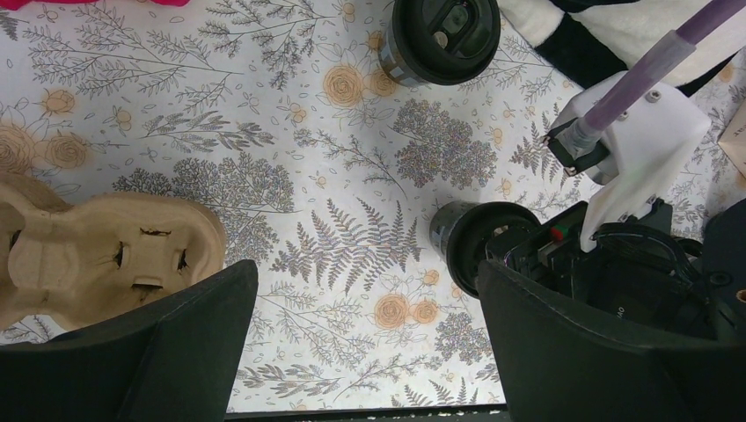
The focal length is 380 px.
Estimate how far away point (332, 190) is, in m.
0.375
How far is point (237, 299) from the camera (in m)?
0.127
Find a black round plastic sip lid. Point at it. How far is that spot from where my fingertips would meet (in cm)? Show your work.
Where the fingertips would meet: at (369, 262), depth: about 14.9 cm
Black round plastic sip lid: at (464, 19), depth: about 28.3 cm
Ahead = object depth - fingertip depth = 28.3 - 14.9 = 13.4 cm
Right of the fingertips: about 7.0 cm
Down from the fingertips: about -16.6 cm
Straight-line distance = sqrt(ahead^2 + right^2 + down^2) = sqrt(13.4^2 + 7.0^2 + (-16.6)^2) = 22.5 cm
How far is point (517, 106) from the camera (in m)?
0.425
